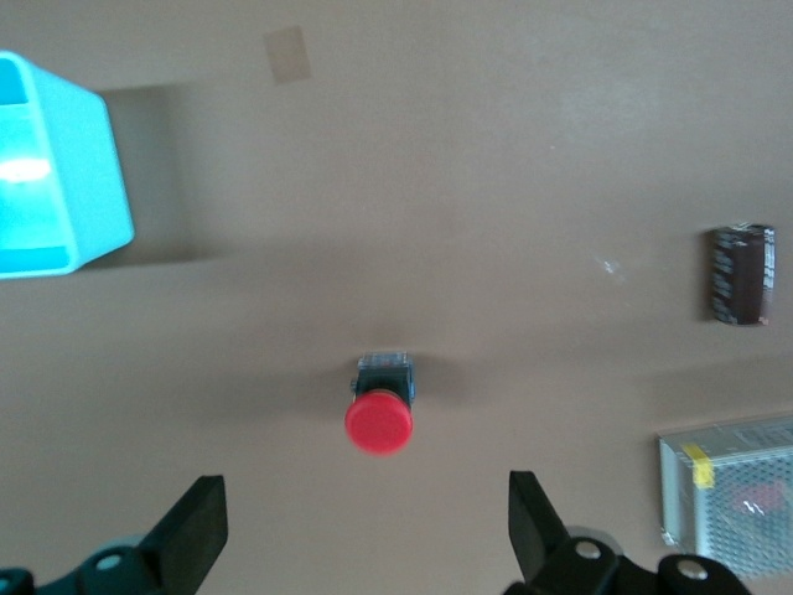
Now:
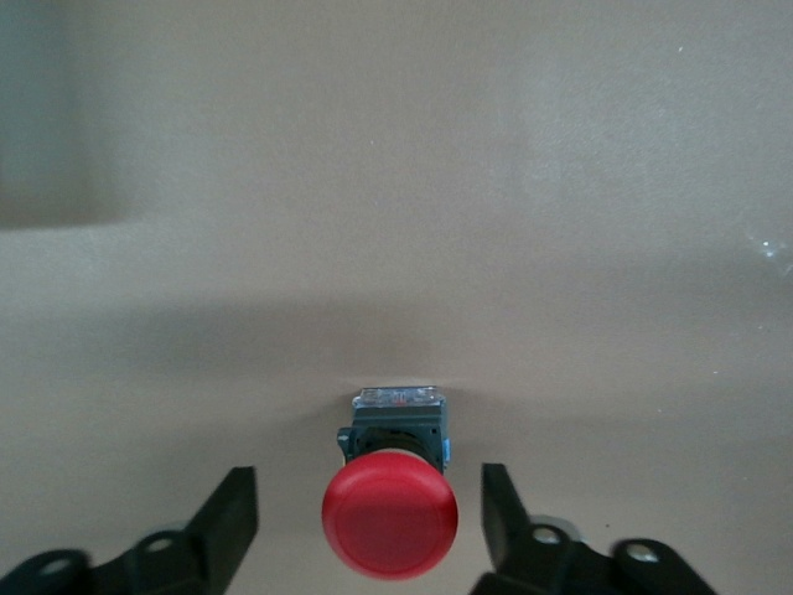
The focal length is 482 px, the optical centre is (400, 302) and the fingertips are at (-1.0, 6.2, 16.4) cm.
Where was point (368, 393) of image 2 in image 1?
[367, 359]
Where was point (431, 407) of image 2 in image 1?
[403, 368]
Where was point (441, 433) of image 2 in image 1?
[409, 383]
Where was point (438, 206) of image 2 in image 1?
[406, 242]
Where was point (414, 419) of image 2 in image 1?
[393, 375]
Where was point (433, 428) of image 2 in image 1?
[403, 381]
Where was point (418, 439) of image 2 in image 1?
[394, 387]
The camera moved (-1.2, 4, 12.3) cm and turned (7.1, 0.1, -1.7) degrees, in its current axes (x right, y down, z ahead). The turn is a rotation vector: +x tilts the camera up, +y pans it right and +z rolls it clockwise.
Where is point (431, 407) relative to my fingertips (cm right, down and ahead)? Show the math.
In image 1: (403, 368)
Lens distortion: small
With the camera's turn undone = (403, 368) rotated by (-7.1, -0.1, 1.7) degrees = (399, 430)
Parallax in x = 399 - 431 = -32 px
Pixels from centre = 399 - 400 = -1 px
Depth = (focal length · move right - pixels from centre · move ahead) / parallax = (482 · (-1.2) - (-1) · 12.3) / (-32) = (-578.4 - (-12.3)) / (-32) = -566.1 / (-32) = 17.7 cm
Right of the camera = (x - centre x) · depth / focal length = (431 - 400) · 17.7 / 482 = 1.1 cm
Down from the camera = (y - centre y) · depth / focal length = (407 - 302) · 17.7 / 482 = 3.9 cm
From the fingertips = (right, down, depth) - fingertips = (1.1, 3.9, 17.7) - (-1.0, 6.2, 16.4) = (2.1, -2.3, 1.3) cm
Between the fingers? no
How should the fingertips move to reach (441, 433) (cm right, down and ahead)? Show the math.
In image 1: (409, 383)
Lens distortion: small
With the camera's turn undone = (409, 383) rotated by (-7.1, -0.1, 1.7) degrees = (405, 446)
Parallax in x = 405 - 441 = -36 px
Pixels from centre = 405 - 400 = 5 px
Depth = (focal length · move right - pixels from centre · move ahead) / parallax = (482 · (-1.2) - 5 · 12.3) / (-36) = (-578.4 - 61.5) / (-36) = -639.9 / (-36) = 17.8 cm
Right of the camera = (x - centre x) · depth / focal length = (441 - 400) · 17.8 / 482 = 1.5 cm
Down from the camera = (y - centre y) · depth / focal length = (433 - 302) · 17.8 / 482 = 4.8 cm
From the fingertips = (right, down, depth) - fingertips = (1.5, 4.8, 17.8) - (-1.0, 6.2, 16.4) = (2.5, -1.4, 1.4) cm
Between the fingers? maybe
